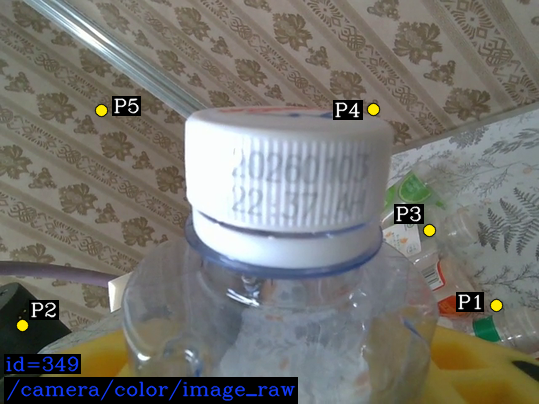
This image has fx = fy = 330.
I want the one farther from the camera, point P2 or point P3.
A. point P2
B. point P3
B
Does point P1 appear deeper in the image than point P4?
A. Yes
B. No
B
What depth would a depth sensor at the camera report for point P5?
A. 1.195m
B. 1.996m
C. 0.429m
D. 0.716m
D
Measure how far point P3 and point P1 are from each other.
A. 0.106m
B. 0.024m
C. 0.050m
A
